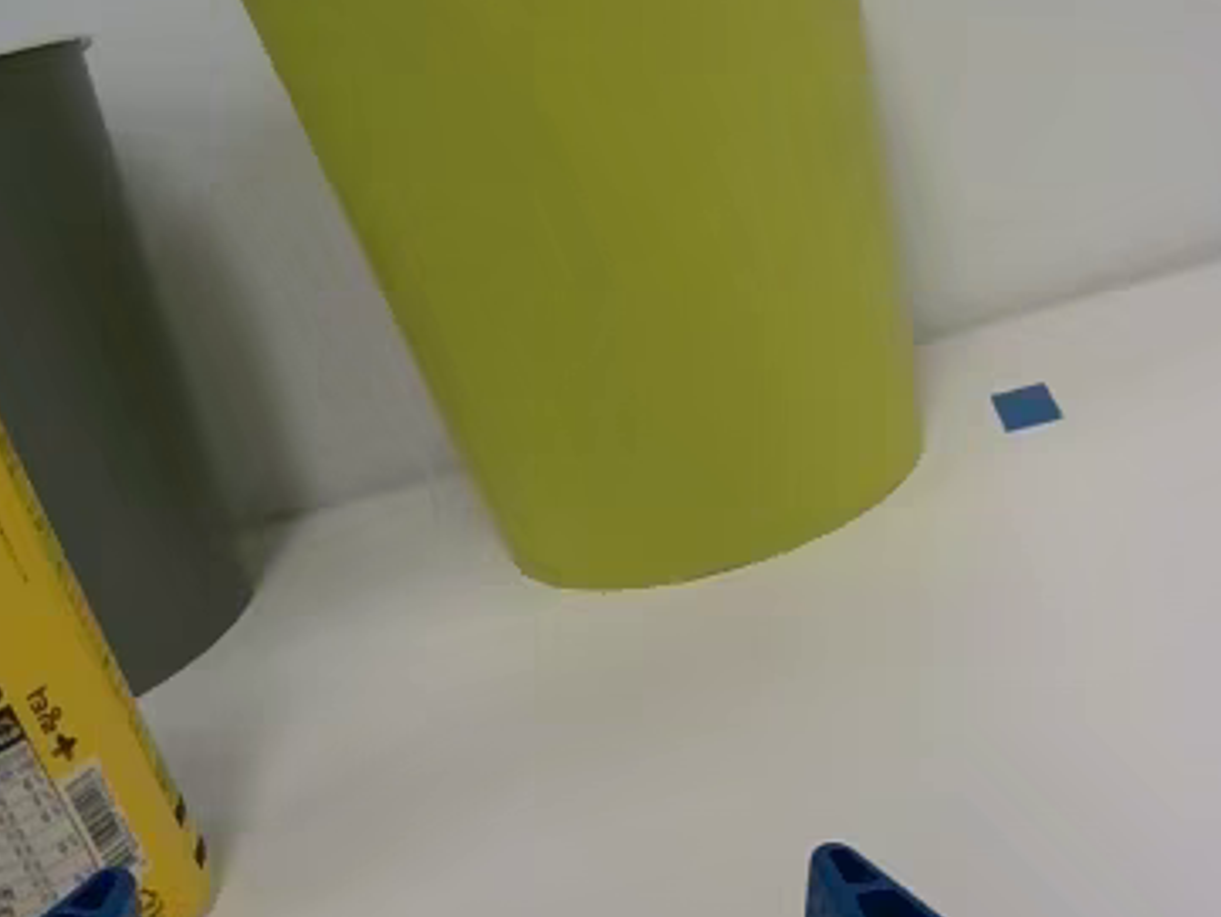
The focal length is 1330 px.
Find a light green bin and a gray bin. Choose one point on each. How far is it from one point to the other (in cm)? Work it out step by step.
Light green bin: pixel (613, 126), depth ≈ 37.8 cm
Gray bin: pixel (8, 211), depth ≈ 44.8 cm
Offset across the image ≈ 19.8 cm
Depth offset = 44.8 - 37.8 = 7.0 cm
Straight-line distance = √(offset across the image² + depth offset²) = √(19.8² + 7.0²) = 21.0 cm
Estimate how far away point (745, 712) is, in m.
0.352
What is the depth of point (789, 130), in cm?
39.1
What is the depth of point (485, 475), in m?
0.474
